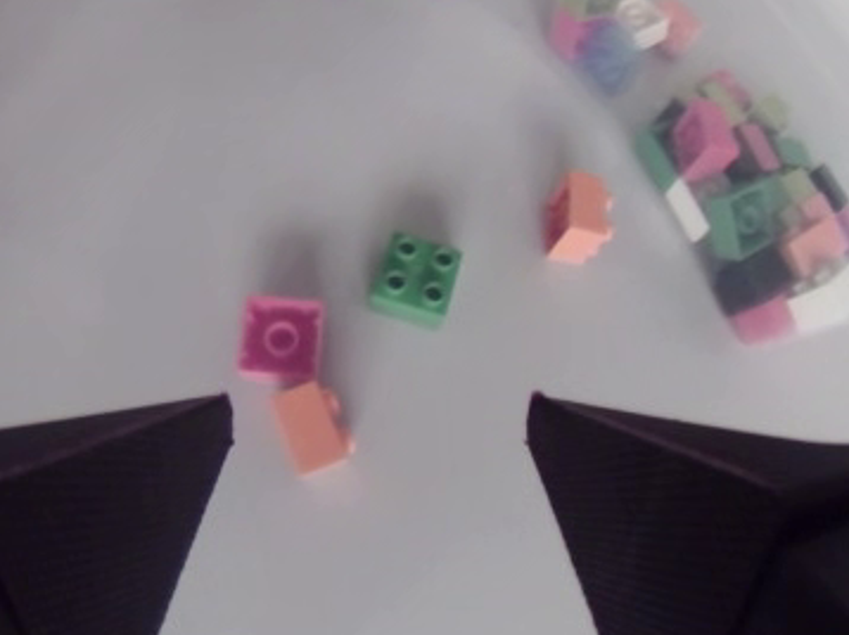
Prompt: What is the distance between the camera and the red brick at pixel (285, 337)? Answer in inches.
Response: 8.4 in

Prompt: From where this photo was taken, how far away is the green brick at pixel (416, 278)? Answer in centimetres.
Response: 22.5 cm

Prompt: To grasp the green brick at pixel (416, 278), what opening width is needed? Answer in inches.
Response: 1.3 in

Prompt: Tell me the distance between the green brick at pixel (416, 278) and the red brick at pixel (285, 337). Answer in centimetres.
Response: 5.9 cm

